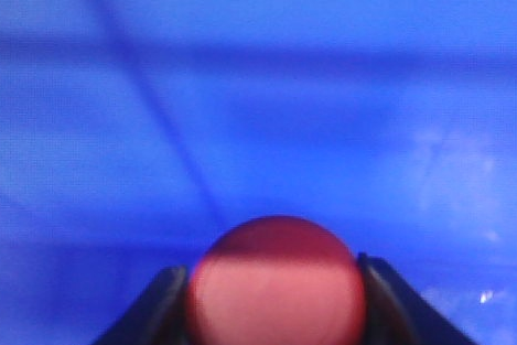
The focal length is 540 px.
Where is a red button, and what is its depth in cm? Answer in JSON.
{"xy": [277, 305], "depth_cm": 9.6}
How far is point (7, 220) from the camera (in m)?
0.170
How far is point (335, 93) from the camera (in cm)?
8.5
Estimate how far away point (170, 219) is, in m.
0.153
